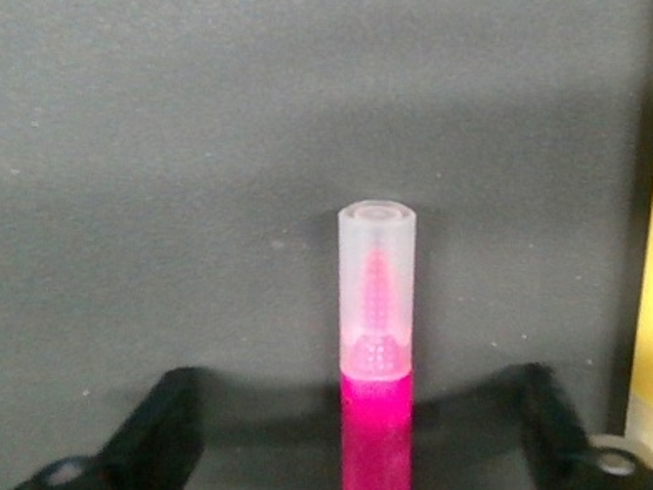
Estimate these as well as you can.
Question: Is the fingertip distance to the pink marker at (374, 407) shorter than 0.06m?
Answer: Yes

